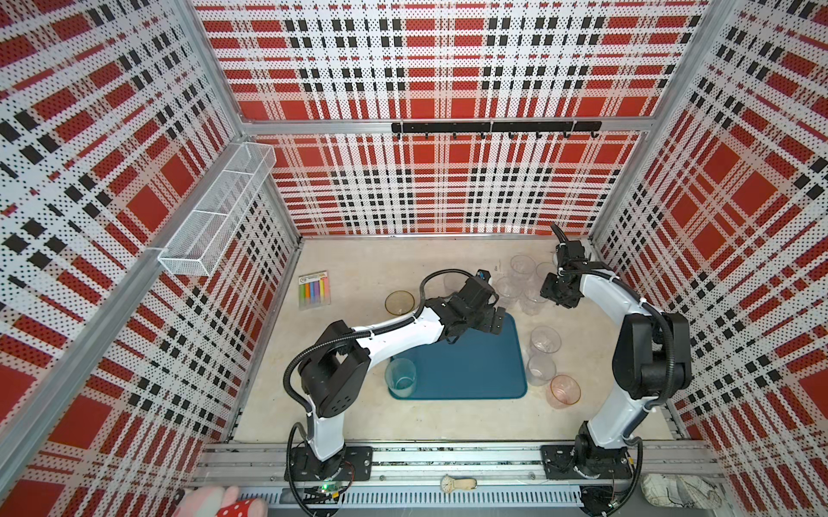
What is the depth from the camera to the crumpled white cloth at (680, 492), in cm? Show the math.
Opposite edges: (640, 492), (720, 492)
Real size ≈ 16.7 cm
Size in the image = 720 − 640 = 80 px
Focal length ≈ 320 px
Distance = focal length × real size / size in the image = 320 × 16.7 / 80 = 66.8 cm
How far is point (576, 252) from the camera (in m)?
0.767
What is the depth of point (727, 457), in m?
0.722
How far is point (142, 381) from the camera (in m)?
0.618
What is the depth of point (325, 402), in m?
0.470
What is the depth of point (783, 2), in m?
0.599
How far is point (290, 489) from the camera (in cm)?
70.9
